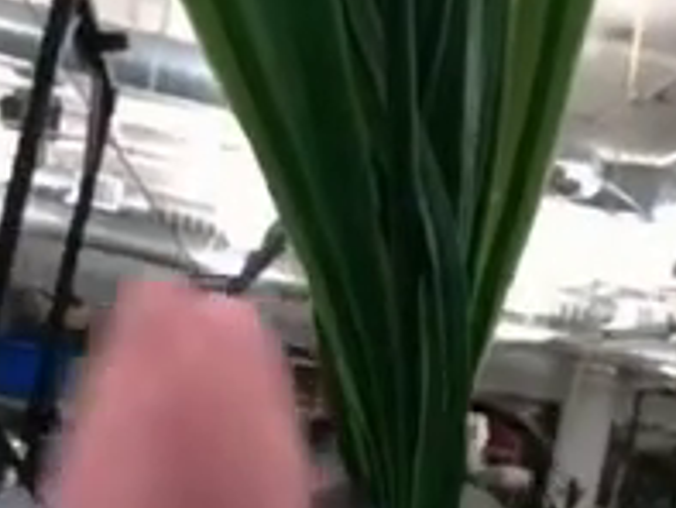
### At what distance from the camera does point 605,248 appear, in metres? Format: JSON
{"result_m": 5.075}

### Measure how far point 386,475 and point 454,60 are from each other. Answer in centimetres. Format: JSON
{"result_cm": 3.8}

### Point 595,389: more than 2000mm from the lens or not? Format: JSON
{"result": true}

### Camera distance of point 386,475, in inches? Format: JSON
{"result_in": 4.0}

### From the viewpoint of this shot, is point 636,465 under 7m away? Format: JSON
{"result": true}

